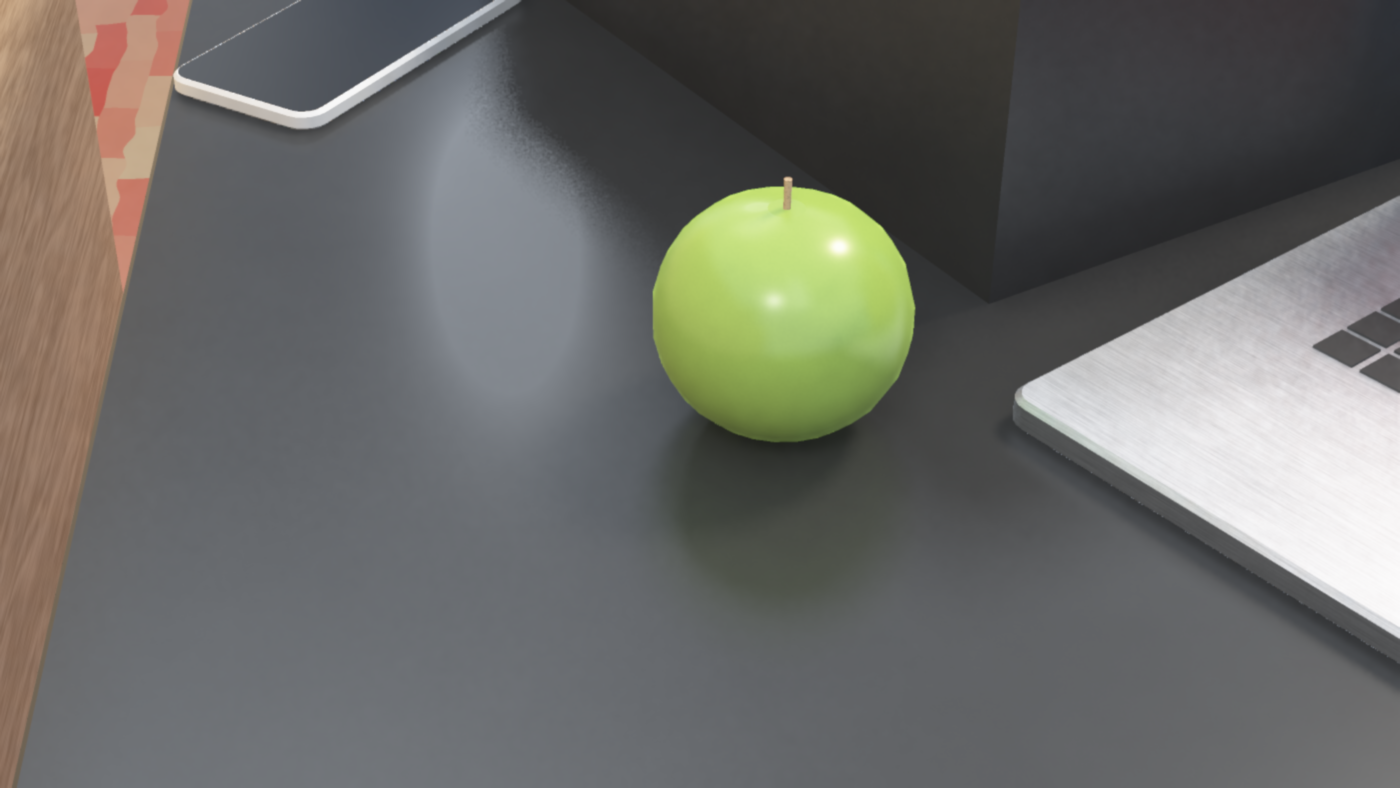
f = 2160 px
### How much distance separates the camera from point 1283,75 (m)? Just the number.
0.799

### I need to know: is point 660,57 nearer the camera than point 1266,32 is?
nope

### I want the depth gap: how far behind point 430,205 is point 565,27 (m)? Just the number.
0.134

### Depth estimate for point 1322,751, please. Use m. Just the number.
0.584

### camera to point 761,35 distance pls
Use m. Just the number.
0.848

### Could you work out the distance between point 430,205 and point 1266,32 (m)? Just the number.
0.317

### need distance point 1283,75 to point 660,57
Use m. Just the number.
0.265

